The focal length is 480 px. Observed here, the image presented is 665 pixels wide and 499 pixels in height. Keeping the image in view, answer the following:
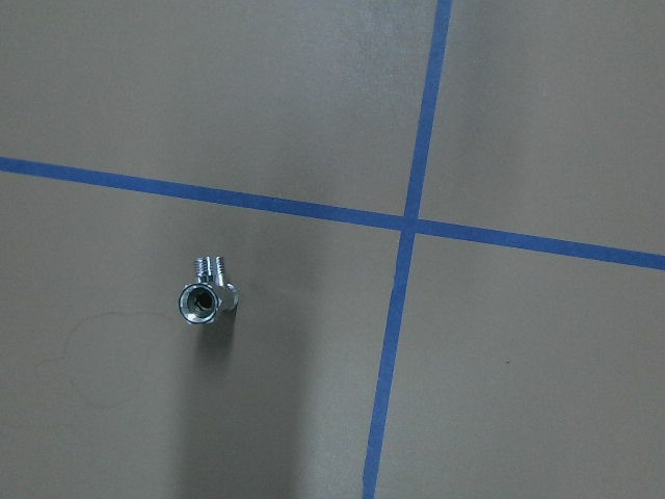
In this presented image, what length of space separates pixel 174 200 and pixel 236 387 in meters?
0.14

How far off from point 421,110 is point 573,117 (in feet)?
0.34

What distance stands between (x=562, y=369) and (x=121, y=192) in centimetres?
33.2

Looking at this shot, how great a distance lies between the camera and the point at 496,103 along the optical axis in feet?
1.09

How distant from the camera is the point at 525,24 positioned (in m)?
0.33

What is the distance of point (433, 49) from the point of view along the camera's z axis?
0.33 meters

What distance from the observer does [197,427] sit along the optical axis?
0.34m

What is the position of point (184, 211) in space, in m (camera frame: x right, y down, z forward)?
(-0.104, -0.026, 0.339)

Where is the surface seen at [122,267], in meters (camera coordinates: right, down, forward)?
(-0.148, 0.013, 0.341)

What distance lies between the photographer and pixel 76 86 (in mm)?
342

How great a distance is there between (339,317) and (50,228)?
0.21 m

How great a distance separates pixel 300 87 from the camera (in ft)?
1.11

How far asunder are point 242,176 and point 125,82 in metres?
0.11

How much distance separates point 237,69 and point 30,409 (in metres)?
0.28

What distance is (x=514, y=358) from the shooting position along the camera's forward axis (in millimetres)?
332

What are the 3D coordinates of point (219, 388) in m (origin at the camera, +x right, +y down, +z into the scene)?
(-0.078, 0.098, 0.339)

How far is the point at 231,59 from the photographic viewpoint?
0.34 meters

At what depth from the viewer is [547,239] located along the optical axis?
330 mm
